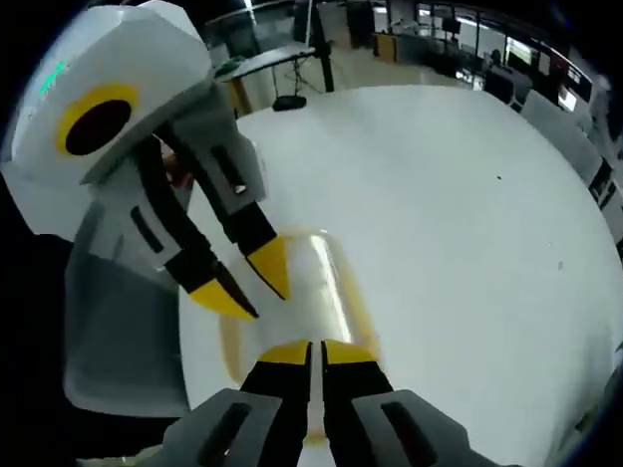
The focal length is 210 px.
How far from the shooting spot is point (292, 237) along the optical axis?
0.277 m

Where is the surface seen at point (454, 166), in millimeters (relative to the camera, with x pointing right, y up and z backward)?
(254, 122, -303)

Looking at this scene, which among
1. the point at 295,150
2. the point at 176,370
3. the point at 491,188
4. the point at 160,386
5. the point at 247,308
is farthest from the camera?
the point at 295,150

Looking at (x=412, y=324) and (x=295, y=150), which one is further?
(x=295, y=150)

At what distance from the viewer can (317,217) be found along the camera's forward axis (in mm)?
288

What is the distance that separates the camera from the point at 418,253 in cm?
23.4

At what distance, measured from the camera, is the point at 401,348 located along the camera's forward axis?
18.1 centimetres

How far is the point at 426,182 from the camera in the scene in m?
0.292

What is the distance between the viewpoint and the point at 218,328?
0.740 ft

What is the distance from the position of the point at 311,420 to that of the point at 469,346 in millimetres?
189

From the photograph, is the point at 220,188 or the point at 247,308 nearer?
the point at 220,188

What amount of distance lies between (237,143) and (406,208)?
247 millimetres

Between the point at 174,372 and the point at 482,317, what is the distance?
1.331 ft

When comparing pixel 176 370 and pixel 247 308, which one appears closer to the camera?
pixel 247 308

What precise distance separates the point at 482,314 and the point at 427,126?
40.0 cm

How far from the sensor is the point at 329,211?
0.290m

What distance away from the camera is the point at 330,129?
413 millimetres

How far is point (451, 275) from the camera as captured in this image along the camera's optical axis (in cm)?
21.0

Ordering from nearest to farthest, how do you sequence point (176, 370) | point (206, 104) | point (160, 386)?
1. point (206, 104)
2. point (160, 386)
3. point (176, 370)

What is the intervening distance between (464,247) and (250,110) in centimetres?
225.4

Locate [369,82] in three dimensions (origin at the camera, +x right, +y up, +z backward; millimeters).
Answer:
(837, 2246, -2449)

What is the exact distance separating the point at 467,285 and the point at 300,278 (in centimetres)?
20.5

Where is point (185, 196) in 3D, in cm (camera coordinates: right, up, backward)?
(-27.5, 8.3, -40.1)
